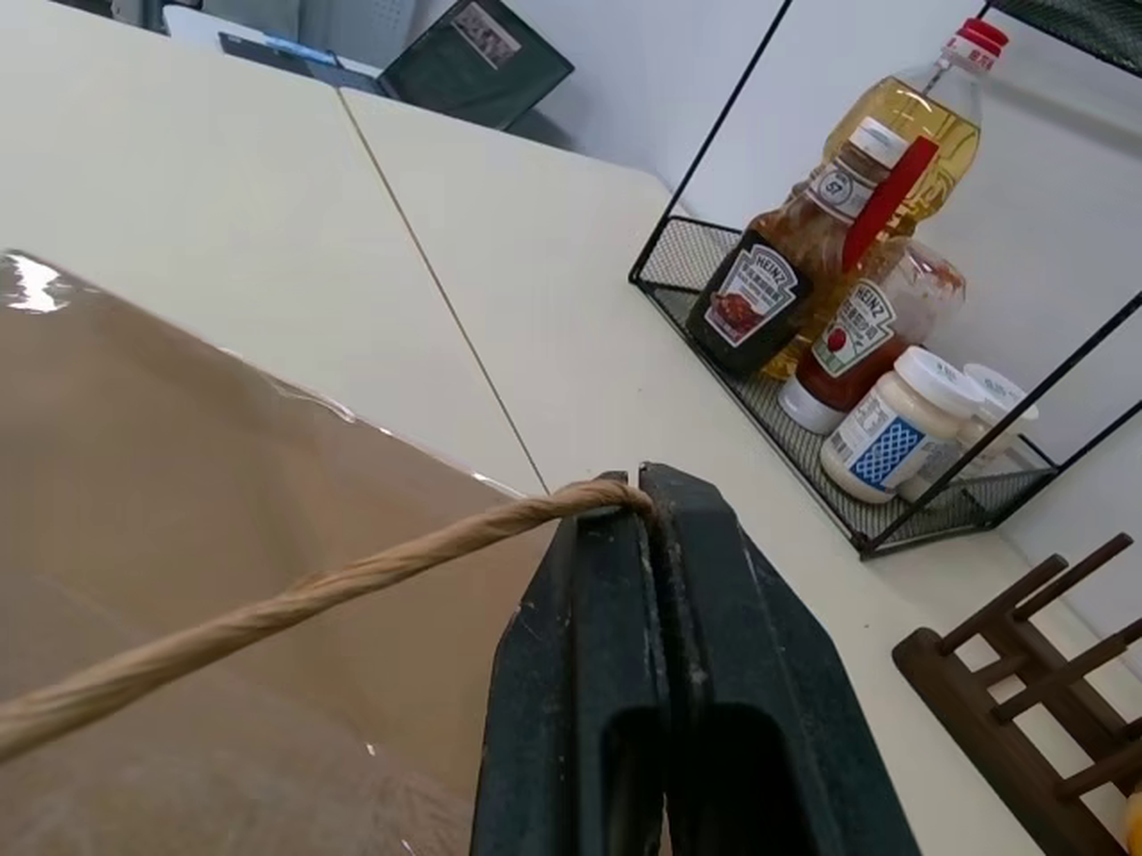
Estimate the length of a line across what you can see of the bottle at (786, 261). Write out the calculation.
Actual size: about 18.4 cm
Opposite edges: (710, 354), (892, 134)
Size in pixels = sqrt((892 - 710)^2 + (354 - 134)^2) = 286 px
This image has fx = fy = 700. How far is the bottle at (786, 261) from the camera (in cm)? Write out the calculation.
Distance from the camera = focal length * actual size / size in pixels = 700 * 18.4 / 286 = 45.0 cm
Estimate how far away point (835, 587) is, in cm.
39.1
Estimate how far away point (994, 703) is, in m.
0.342
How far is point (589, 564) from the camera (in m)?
0.071
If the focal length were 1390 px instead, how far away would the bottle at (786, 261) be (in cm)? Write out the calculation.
Distance from the camera = focal length * actual size / size in pixels = 1390 * 18.4 / 286 = 89.4 cm
